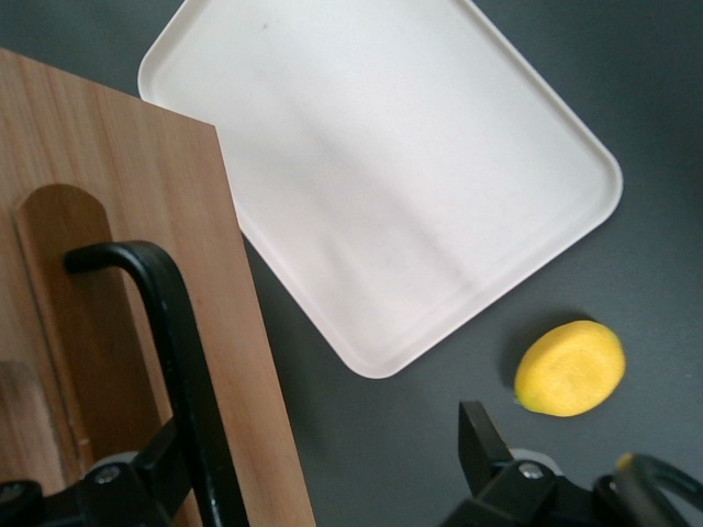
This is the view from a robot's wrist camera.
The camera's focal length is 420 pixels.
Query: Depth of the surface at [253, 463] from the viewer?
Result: about 18.7 centimetres
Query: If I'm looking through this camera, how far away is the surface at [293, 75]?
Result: about 37.0 centimetres
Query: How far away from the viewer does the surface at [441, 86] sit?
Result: about 33.6 centimetres
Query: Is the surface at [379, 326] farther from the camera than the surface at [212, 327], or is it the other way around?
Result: the surface at [379, 326]
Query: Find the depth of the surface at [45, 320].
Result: about 12.2 centimetres
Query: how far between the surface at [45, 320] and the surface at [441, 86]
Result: about 31.0 centimetres
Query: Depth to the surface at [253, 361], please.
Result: about 20.8 centimetres
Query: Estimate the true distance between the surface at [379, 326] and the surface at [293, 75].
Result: about 23.4 centimetres
